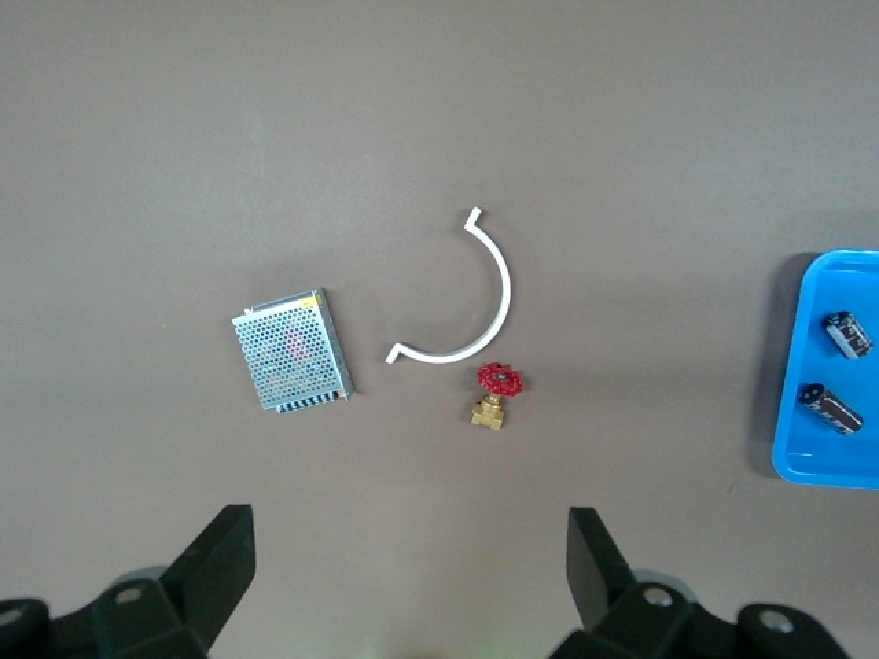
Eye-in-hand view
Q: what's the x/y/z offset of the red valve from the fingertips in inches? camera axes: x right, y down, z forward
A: [2.8, -0.6, 16.8]
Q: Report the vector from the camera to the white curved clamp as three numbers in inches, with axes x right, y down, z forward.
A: [-1.9, 0.6, 23.7]
